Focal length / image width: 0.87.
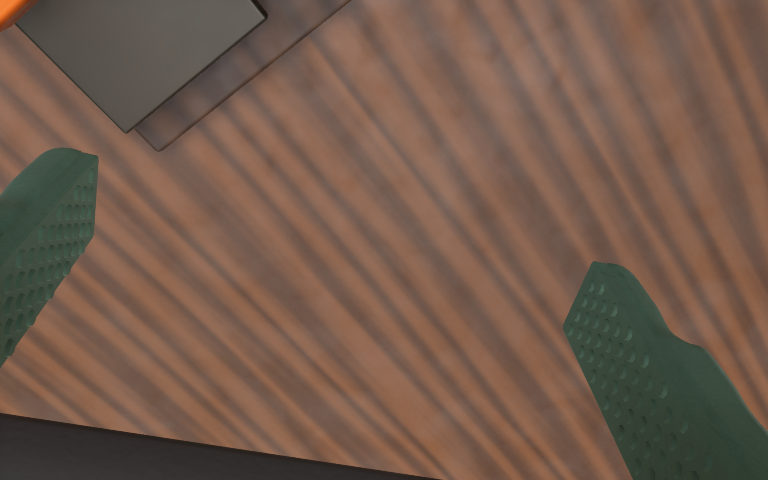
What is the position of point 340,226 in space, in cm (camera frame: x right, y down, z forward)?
(-2.7, -0.8, 42.1)

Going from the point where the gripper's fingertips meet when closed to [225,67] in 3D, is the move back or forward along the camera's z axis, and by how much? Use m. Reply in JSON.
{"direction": "forward", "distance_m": 0.204}

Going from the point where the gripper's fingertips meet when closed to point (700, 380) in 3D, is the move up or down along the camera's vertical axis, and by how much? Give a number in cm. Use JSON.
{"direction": "down", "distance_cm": 2.3}

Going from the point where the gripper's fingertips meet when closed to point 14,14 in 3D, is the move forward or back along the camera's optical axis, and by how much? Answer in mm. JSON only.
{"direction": "forward", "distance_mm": 135}

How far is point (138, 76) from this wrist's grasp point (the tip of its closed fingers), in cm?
24.0

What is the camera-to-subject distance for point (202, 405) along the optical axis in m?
0.483

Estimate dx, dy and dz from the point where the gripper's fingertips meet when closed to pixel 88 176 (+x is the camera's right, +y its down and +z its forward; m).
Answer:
(-0.051, -0.015, -0.018)

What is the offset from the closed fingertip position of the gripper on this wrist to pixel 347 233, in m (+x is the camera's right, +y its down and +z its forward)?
(-0.015, -0.006, 0.271)

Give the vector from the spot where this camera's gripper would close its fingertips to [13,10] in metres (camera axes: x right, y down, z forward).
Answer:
(-0.149, -0.099, 0.133)

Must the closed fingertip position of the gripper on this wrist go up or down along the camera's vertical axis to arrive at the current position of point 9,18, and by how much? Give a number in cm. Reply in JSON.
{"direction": "up", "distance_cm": 9.6}

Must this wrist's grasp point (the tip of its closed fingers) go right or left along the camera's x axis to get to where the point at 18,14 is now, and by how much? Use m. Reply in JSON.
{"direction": "left", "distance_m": 0.152}

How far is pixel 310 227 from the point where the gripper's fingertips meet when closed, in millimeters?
270

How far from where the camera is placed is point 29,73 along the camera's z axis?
36.3cm

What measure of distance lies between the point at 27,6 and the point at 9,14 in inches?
0.42

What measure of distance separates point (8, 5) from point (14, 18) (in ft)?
0.045

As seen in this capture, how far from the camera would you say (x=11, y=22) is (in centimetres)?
29.9

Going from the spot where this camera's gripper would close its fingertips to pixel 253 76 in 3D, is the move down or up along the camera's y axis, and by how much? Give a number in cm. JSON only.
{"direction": "up", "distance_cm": 8.9}

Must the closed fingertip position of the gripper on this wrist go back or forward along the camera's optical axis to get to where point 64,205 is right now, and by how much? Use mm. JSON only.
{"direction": "back", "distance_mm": 31}

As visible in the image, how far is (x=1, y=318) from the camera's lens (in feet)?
0.343

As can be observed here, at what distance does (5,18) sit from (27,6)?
12mm
